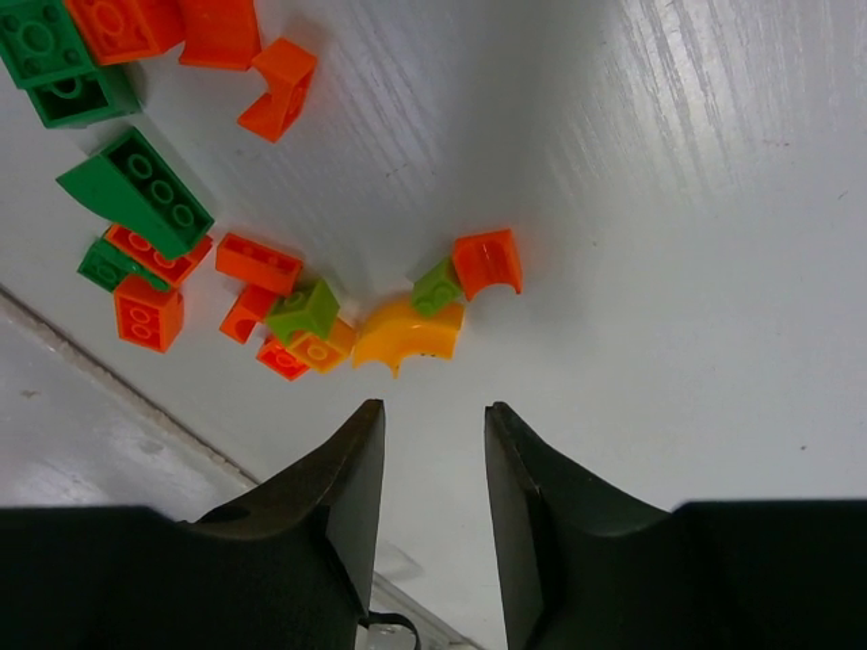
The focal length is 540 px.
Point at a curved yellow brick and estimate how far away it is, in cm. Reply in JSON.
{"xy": [396, 332], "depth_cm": 16.9}
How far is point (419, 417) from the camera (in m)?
0.209
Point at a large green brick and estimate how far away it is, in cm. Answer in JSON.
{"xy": [125, 183], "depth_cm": 13.3}
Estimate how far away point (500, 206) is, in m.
0.139
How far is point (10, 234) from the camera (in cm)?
17.3
